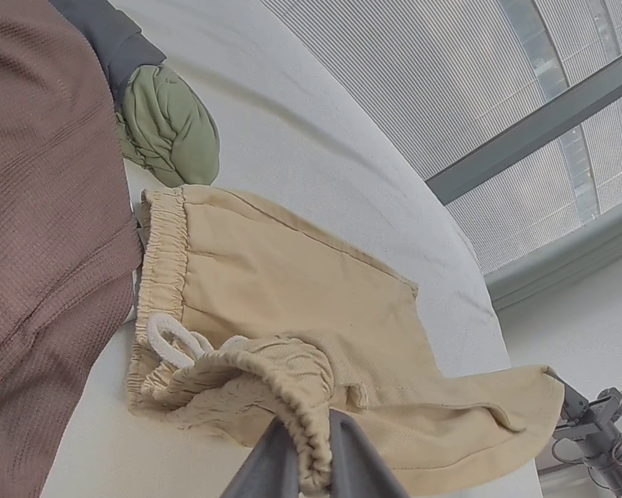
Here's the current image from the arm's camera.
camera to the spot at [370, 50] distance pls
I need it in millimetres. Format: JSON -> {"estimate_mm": 1094}
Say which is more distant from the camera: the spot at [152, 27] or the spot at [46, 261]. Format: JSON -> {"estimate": "spot at [152, 27]"}
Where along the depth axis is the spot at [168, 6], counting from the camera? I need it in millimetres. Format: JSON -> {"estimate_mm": 384}
